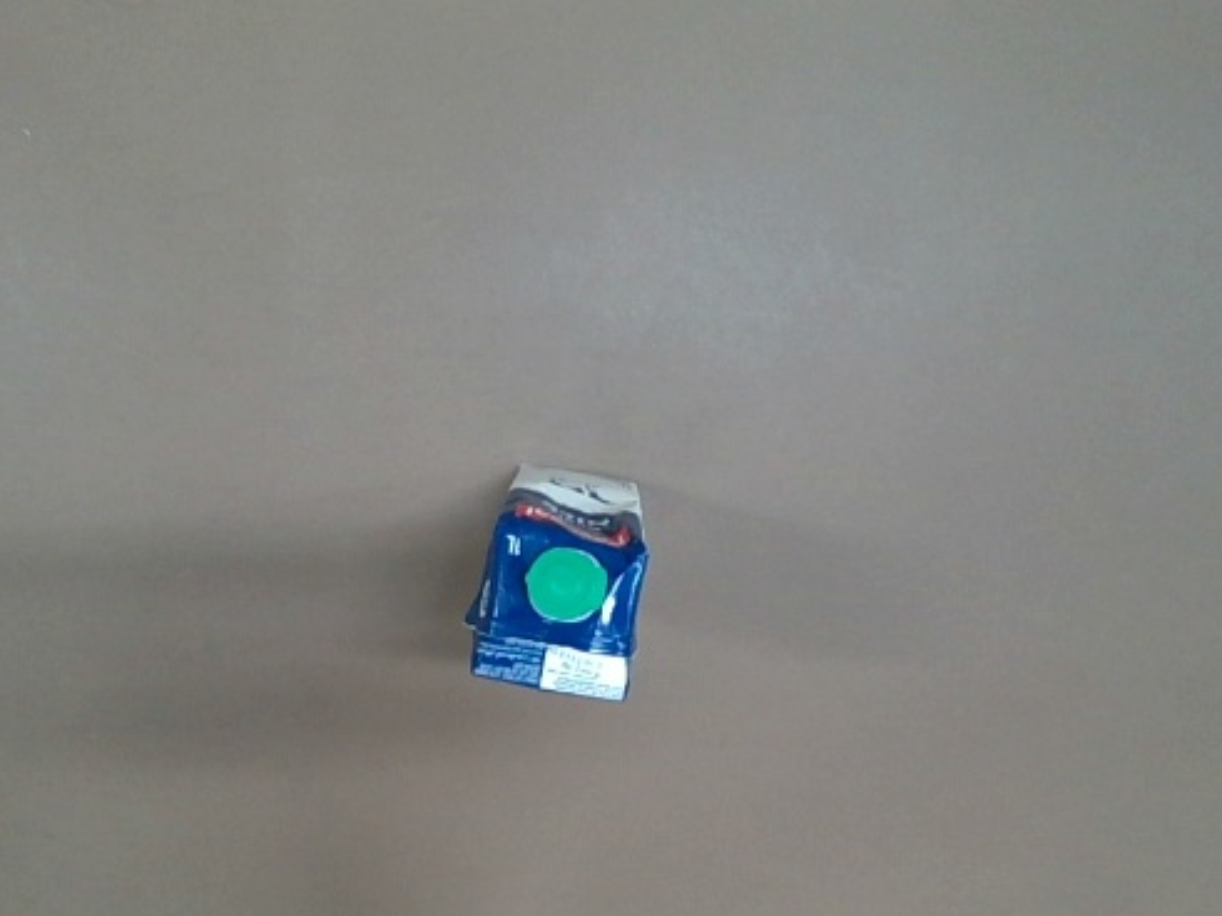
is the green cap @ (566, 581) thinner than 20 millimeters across no
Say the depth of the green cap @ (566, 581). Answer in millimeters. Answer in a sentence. That's 421 millimeters.
